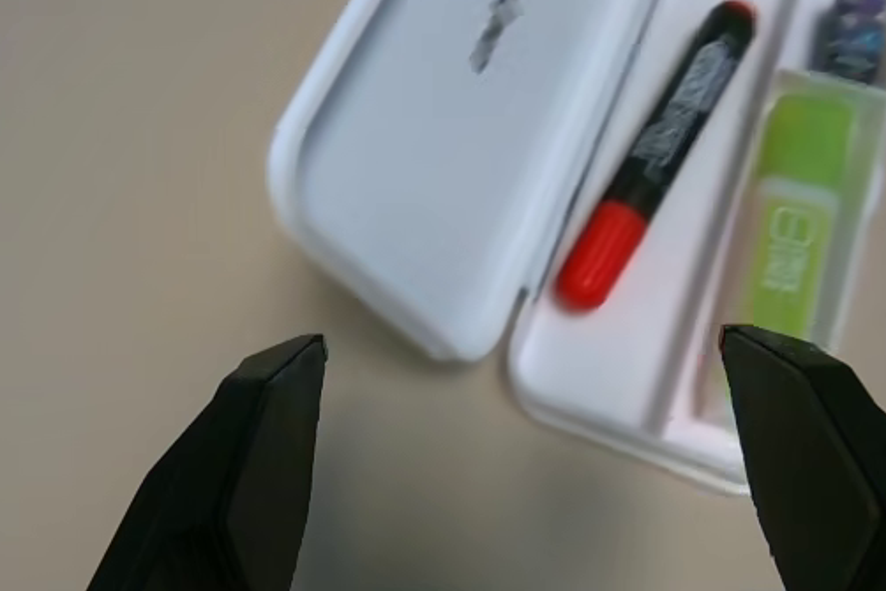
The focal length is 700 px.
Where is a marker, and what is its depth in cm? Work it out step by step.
Position in the image: (625, 210)
Opposite edges: (635, 142), (680, 168)
Size in the image = sqrt((680 - 635)^2 + (168 - 142)^2) = 52 px
Actual size ≈ 1.6 cm
Distance from the camera = focal length * actual size / size in the image = 700 * 1.6 / 52 = 21.5 cm
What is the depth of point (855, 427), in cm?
8.9
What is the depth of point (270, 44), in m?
0.25
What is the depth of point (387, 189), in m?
0.16
